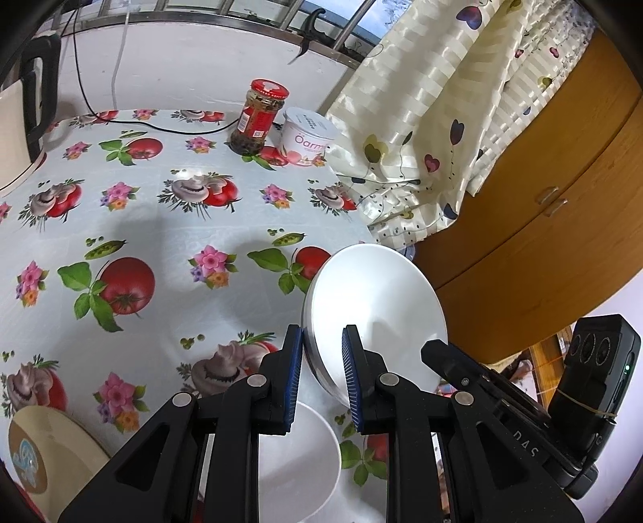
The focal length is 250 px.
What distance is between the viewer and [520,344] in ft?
2.243

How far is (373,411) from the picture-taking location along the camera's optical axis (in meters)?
0.068

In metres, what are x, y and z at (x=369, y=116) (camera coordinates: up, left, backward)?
(0.365, -0.119, -0.496)

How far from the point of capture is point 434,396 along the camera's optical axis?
2.83 inches

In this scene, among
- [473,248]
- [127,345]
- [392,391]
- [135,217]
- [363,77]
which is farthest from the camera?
[473,248]

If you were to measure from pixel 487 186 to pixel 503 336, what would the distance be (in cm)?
58.3

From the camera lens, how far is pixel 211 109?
1.457ft

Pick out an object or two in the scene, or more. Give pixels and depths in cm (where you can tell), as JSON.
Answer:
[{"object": "yogurt tub", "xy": [308, 137], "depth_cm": 39.8}, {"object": "white bowl", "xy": [297, 455], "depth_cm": 17.1}, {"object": "wooden cabinet", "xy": [543, 201]}, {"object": "red-lidded jar", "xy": [259, 117], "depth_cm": 33.7}, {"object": "curtain", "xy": [422, 121]}, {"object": "beige plate", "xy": [44, 455]}]

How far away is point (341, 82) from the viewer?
49.9 cm

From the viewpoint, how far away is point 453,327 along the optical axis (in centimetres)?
93.1

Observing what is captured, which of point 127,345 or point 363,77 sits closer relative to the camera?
point 127,345

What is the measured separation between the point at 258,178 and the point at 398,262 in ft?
0.989

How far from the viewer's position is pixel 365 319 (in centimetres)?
17.8

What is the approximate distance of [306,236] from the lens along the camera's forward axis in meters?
0.363

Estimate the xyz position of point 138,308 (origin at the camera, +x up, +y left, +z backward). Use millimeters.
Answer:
(-39, 182, -199)

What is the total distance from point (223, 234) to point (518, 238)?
36.34 inches

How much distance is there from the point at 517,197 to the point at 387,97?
612 mm

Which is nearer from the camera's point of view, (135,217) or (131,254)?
(131,254)
